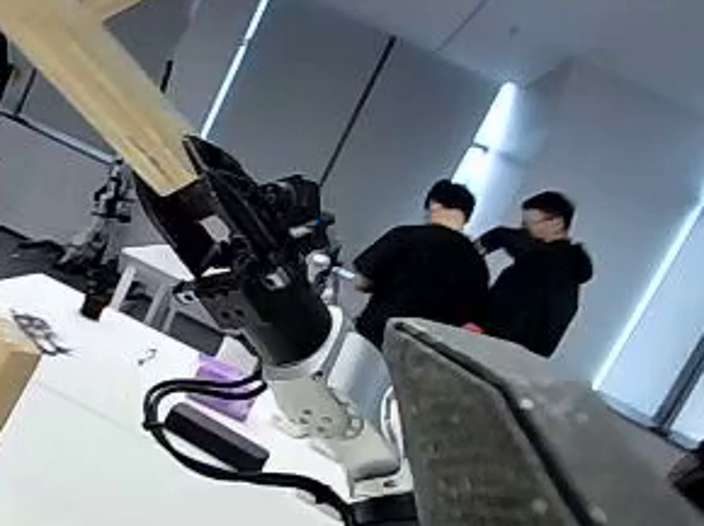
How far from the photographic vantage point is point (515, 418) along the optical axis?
0.229 ft

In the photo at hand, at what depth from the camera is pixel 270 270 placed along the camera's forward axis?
1.275ft

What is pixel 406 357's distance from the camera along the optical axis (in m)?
0.095

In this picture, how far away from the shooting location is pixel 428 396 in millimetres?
88

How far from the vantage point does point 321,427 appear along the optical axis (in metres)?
0.438

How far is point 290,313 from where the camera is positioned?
0.401m

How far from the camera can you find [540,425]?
69 mm

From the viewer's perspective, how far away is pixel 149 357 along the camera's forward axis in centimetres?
128.7

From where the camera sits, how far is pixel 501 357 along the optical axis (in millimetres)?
83

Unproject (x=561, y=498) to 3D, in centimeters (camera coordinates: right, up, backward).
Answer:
(1.6, -1.9, -6.3)
